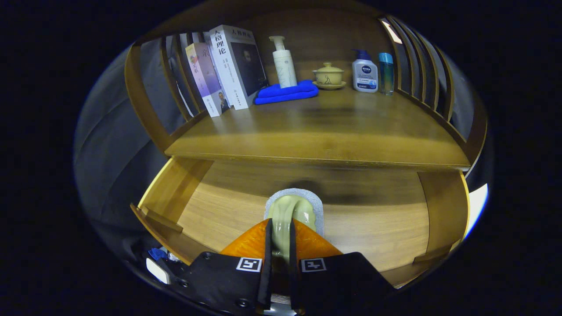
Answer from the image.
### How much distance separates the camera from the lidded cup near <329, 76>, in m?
0.259 metres

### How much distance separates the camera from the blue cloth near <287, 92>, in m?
0.259 metres

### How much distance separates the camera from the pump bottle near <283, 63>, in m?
0.250 metres

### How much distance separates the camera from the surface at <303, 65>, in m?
0.319 metres

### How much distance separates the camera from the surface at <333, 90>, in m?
0.294 metres

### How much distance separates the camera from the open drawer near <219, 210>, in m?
0.243 metres

